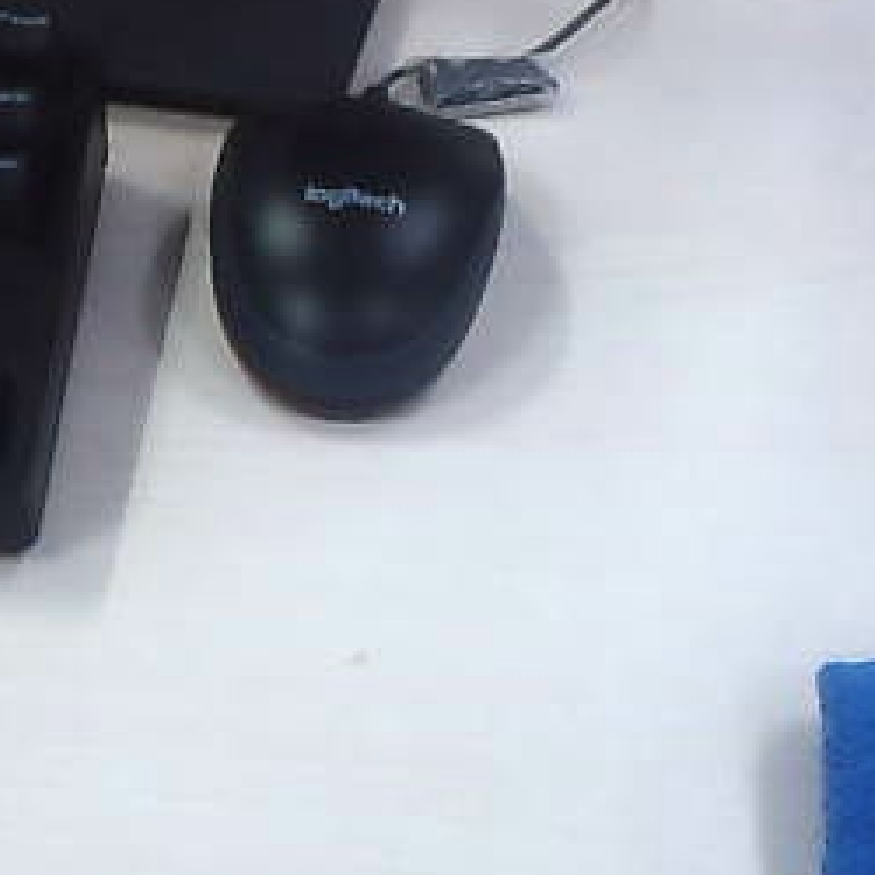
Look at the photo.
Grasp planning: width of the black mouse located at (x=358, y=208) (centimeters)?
roughly 5.6cm

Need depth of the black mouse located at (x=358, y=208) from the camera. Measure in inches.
Roughly 12.3in.

